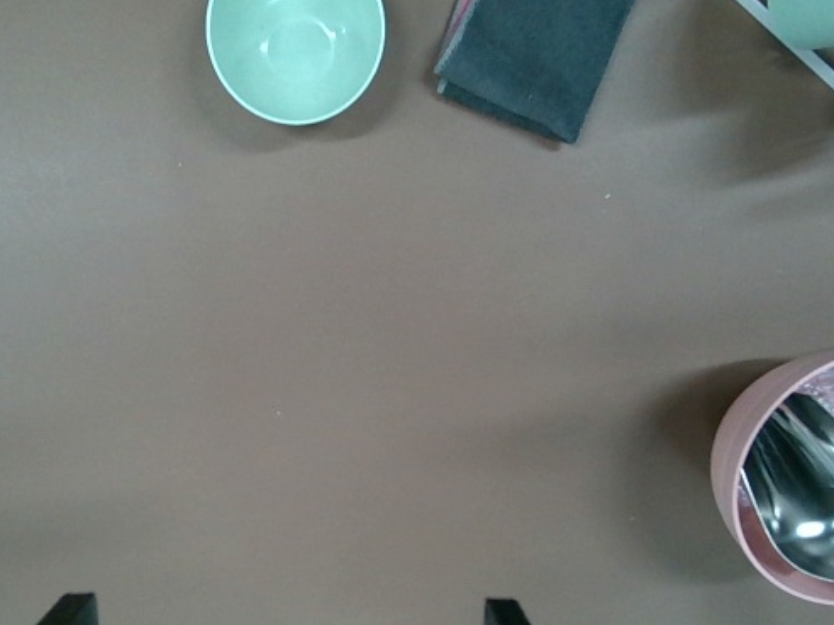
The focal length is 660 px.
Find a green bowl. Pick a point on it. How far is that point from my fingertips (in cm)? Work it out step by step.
Where the fingertips would meet: pixel (296, 614), depth: about 16.4 cm
Green bowl: pixel (295, 33), depth: about 47.6 cm
Forward = object depth - fingertip depth = 47.6 - 16.4 = 31.2 cm
Right of the fingertips: about -2.1 cm
Down from the fingertips: about -31.0 cm
Straight-line distance = sqrt(forward^2 + right^2 + down^2) = sqrt(31.2^2 + (-2.1)^2 + (-31.0)^2) = 44.0 cm
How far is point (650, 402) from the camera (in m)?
0.55
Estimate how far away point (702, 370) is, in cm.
54.3
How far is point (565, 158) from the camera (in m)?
0.51
